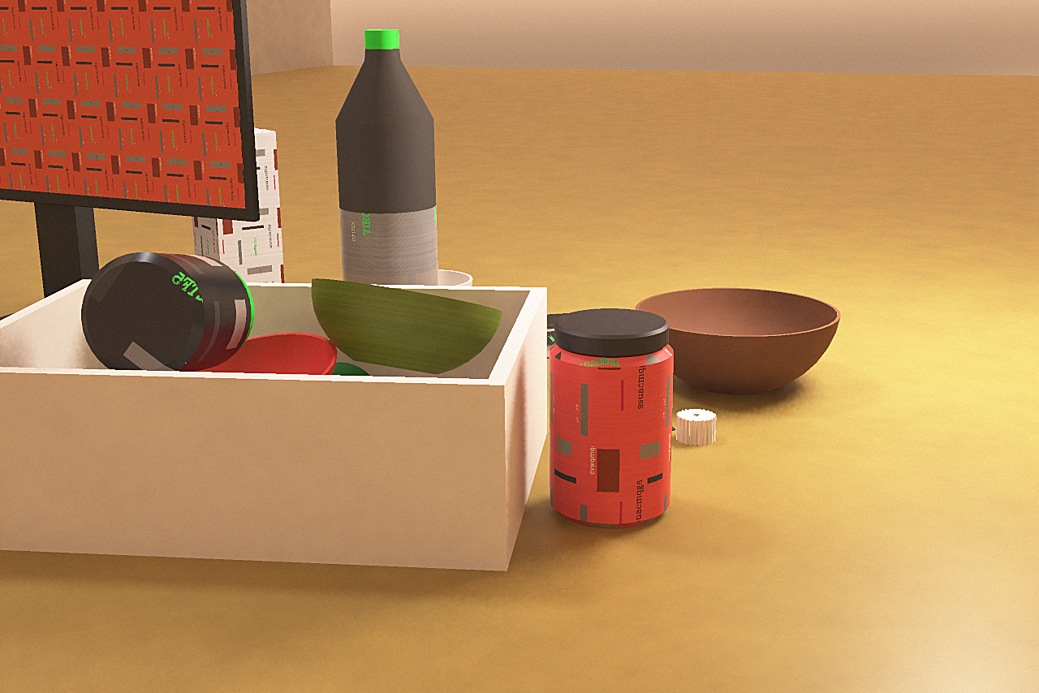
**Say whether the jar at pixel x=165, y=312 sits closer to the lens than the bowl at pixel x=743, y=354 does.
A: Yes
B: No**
A

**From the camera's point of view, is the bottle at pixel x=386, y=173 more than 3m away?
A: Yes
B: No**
B

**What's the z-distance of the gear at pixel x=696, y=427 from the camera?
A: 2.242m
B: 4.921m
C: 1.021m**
C

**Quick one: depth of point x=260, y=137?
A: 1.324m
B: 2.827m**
A

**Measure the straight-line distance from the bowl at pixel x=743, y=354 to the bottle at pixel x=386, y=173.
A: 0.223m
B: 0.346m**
B

